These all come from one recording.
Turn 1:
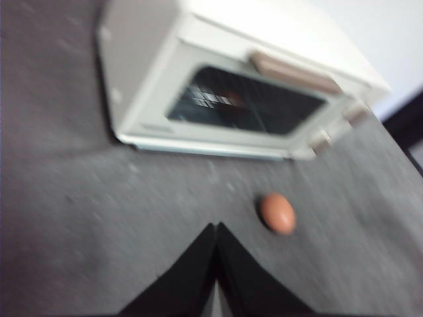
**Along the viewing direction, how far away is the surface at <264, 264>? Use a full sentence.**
The distance from the camera to the surface at <264, 264> comes out to 39.3 cm.

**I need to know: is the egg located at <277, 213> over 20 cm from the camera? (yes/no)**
Yes

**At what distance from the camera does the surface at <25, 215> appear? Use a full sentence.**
Looking through the camera, the surface at <25, 215> is about 27.7 cm away.

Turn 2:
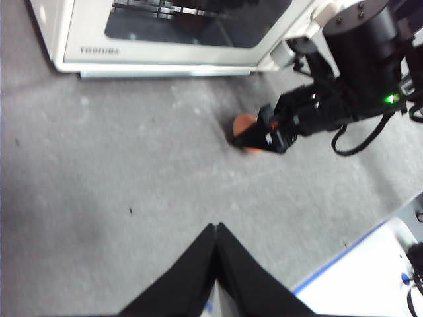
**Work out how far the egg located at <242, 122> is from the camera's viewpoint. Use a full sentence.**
The picture puts the egg located at <242, 122> at a depth of 43.5 cm.

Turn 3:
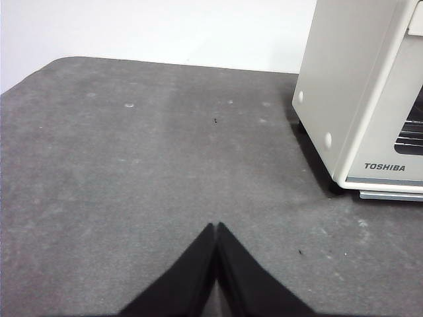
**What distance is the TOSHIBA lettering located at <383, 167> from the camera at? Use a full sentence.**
The camera is separated from the TOSHIBA lettering located at <383, 167> by 29.7 cm.

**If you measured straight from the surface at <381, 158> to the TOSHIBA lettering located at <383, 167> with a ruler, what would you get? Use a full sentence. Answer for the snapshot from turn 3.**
The actual distance between the surface at <381, 158> and the TOSHIBA lettering located at <383, 167> is close to 1.2 cm.

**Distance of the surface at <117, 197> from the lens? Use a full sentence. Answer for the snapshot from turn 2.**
From where the picture was taken, the surface at <117, 197> is about 31.0 cm away.

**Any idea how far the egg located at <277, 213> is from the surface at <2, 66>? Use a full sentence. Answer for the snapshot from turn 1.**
The Euclidean distance from the egg located at <277, 213> to the surface at <2, 66> measures 39.6 cm.

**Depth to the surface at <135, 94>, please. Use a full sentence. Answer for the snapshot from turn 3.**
The surface at <135, 94> appears at a camera distance of 53.4 cm.

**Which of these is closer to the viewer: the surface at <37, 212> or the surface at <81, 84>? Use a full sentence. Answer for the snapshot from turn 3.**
In the depth comparison of the surface at <37, 212> and the surface at <81, 84>, the closer one is the surface at <37, 212>.

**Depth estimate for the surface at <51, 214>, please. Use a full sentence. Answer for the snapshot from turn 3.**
The z-distance from the camera to the surface at <51, 214> is 28.1 cm.

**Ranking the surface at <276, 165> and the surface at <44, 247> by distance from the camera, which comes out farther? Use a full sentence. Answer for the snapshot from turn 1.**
As for the surface at <276, 165> and the surface at <44, 247>, the farther away is the surface at <276, 165>.

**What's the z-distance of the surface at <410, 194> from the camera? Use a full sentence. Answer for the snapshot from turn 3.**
The distance between the lens and the surface at <410, 194> is 31.4 cm.

